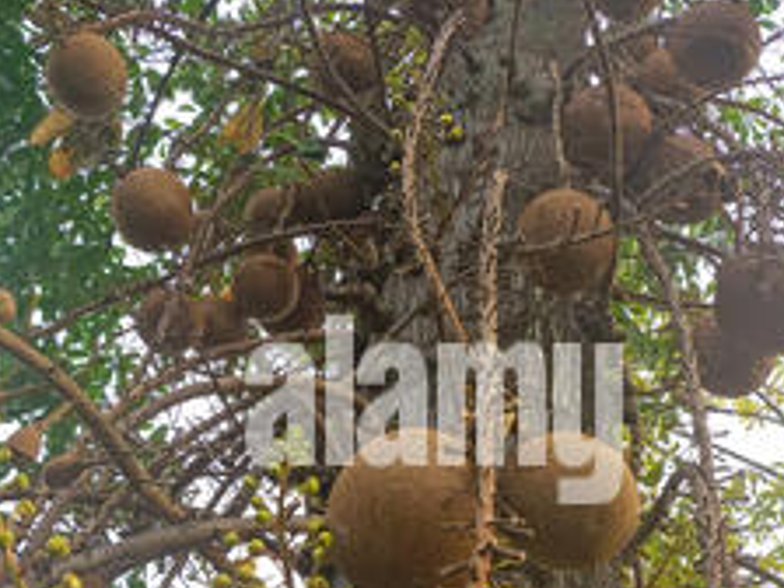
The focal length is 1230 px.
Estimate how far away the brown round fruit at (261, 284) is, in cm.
243.6
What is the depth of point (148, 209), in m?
2.396
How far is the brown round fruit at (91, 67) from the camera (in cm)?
239.1
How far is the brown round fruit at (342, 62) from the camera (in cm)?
277.5
